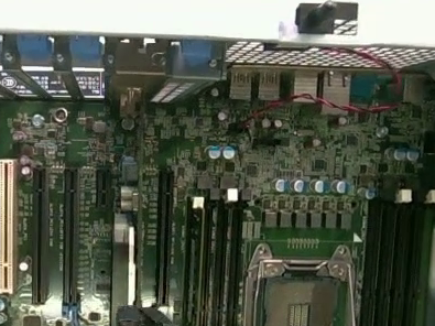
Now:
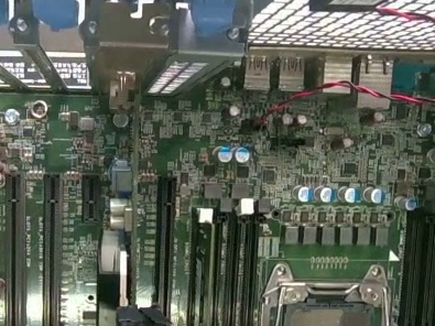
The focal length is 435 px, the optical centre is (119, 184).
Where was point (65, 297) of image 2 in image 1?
[81, 271]
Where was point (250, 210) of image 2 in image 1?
[235, 198]
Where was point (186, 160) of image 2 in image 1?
[182, 157]
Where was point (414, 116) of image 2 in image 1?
[374, 120]
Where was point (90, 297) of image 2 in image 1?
[102, 272]
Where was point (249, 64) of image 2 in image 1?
[234, 78]
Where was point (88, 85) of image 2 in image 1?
[101, 95]
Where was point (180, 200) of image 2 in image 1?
[177, 190]
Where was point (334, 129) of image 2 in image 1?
[306, 131]
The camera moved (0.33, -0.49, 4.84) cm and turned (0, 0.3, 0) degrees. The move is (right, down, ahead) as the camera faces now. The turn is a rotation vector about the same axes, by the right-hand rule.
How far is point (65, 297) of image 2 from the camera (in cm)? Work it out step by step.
Match in image 1: (81, 271)
Lens distortion: small
Without the rotation = (81, 271) rotated by (0, -0.3, 0) degrees = (79, 271)
Parallax in y = 271 - 297 = -26 px
Pixels from centre = 271 - 184 = 87 px
Depth = (focal length * move down - pixels from centre * move ahead) / parallax = (435 * (-0.49) - 87 * 4.84) / (-26) = (-213.15 - 421.08) / (-26) = -634.23 / (-26) = 24.4 cm
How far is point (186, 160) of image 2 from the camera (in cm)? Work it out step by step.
Match in image 1: (182, 157)
Lens distortion: small
Without the rotation = (182, 157) rotated by (0, -0.3, 0) degrees = (180, 157)
Parallax in x = 180 - 186 = -6 px, too small to triangulate
Depth: about 23.8 cm
